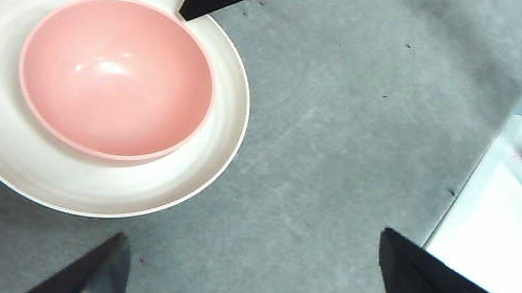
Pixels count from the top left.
does the gripper need to shift right to line up with the bowl at (111,77) No
Are the gripper fingertips closer than 16 centimetres to the plate at (216,131)? No
What advance is still needed to bring the fingertips level with the bowl at (111,77)? About 24.9 centimetres
